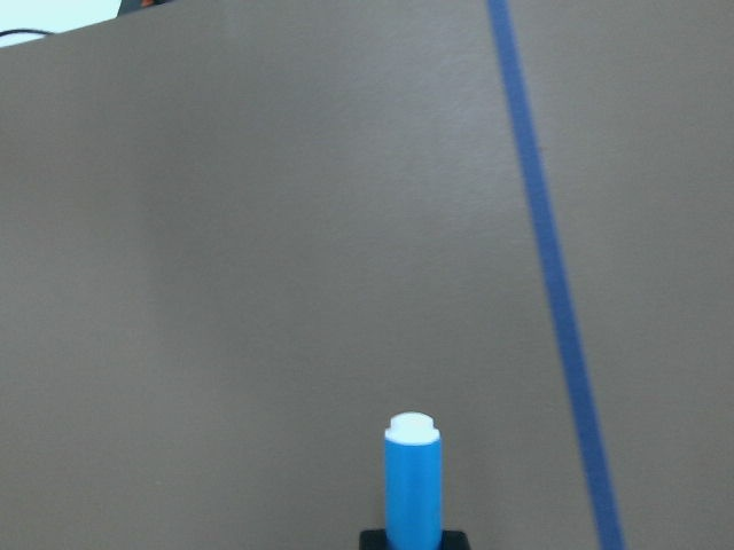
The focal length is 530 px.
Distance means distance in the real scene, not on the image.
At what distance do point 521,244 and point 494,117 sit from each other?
0.07 metres

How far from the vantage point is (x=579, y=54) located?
28.5cm

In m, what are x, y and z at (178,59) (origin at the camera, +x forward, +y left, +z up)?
(0.315, 0.112, 0.128)

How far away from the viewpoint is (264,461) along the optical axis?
258 mm

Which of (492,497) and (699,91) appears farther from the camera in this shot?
(699,91)

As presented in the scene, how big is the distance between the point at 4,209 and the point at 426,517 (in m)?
0.30

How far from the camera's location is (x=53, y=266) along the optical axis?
0.29 meters

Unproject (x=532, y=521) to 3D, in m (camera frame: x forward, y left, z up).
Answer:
(0.239, -0.075, -0.113)

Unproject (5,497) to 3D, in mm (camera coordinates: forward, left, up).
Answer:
(268, 185, -115)

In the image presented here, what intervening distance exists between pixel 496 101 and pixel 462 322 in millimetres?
121

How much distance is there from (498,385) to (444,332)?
36 millimetres

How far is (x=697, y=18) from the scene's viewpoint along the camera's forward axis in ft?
0.92

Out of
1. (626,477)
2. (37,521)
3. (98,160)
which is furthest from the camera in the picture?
(98,160)

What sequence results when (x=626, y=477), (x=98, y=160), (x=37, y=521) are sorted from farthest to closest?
(x=98, y=160), (x=37, y=521), (x=626, y=477)

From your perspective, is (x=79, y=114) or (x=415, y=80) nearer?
(x=415, y=80)

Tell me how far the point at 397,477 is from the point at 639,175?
0.21m

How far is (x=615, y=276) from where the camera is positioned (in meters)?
0.26

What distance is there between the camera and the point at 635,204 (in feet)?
0.87

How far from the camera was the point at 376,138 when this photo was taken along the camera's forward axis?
0.948ft

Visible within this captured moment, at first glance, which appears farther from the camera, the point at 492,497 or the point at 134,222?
the point at 134,222

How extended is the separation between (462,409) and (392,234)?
94 mm

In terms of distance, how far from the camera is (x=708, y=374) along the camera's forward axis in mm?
243

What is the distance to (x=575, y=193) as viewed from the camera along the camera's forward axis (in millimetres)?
269
